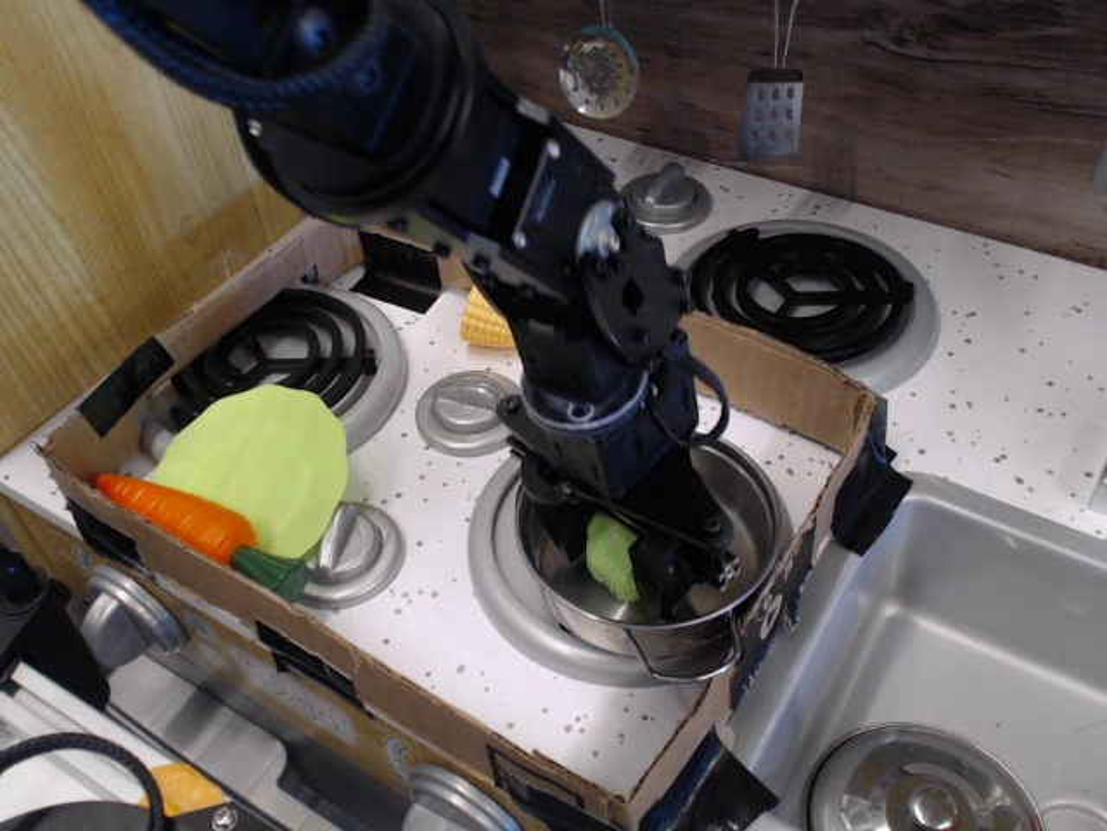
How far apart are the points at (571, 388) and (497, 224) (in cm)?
8.0
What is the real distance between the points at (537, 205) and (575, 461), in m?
0.118
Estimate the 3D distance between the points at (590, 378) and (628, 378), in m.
0.022
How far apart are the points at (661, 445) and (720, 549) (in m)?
0.041
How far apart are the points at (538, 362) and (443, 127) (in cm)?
11.9
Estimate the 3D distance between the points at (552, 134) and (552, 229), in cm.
2.3
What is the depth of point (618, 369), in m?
0.309
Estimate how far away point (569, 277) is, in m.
0.269
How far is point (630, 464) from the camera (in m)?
0.340
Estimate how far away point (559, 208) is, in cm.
25.3
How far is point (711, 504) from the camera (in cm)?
33.9
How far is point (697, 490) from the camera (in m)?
0.344
